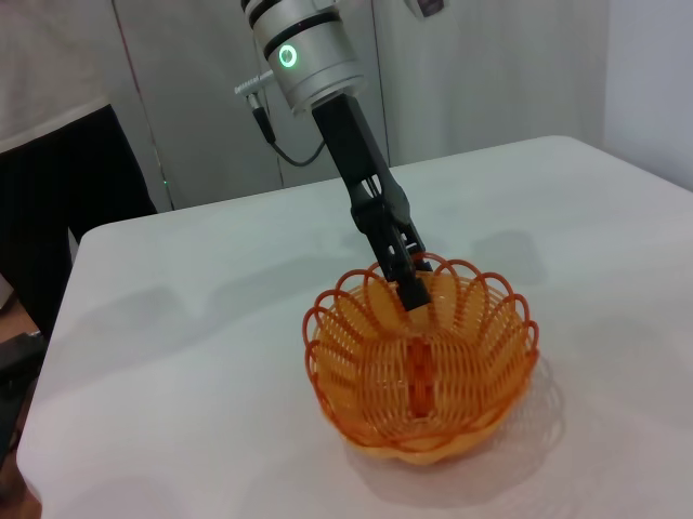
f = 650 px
The surface at (530, 301): less than 100 centimeters from camera? (yes/no)
Answer:
yes
The surface at (358, 240): less than 40 centimeters from camera? (yes/no)
Answer:
no
The surface at (214, 362): less than 100 centimeters from camera? (yes/no)
Answer:
yes
The surface at (239, 383): less than 100 centimeters from camera? (yes/no)
Answer:
yes
The surface at (172, 37): less than 98 centimeters from camera? (yes/no)
Answer:
no
